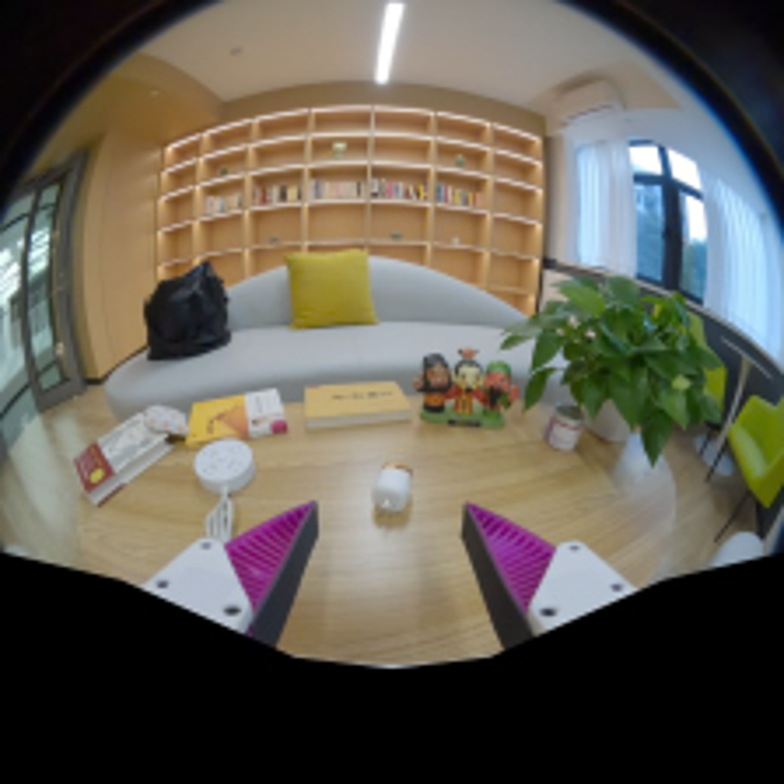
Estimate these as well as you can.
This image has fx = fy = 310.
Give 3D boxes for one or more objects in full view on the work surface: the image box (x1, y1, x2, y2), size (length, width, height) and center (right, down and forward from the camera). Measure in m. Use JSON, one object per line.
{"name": "white bottle", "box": [371, 462, 413, 511], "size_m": [0.049, 0.045, 0.053], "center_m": [0.002, 0.128, 0.380]}

